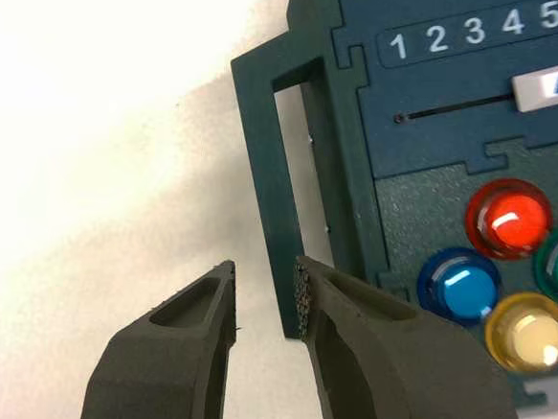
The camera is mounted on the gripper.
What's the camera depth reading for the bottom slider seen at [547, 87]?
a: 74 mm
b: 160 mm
b
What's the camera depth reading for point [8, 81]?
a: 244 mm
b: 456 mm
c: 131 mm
a
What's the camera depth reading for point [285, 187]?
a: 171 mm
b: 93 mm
a
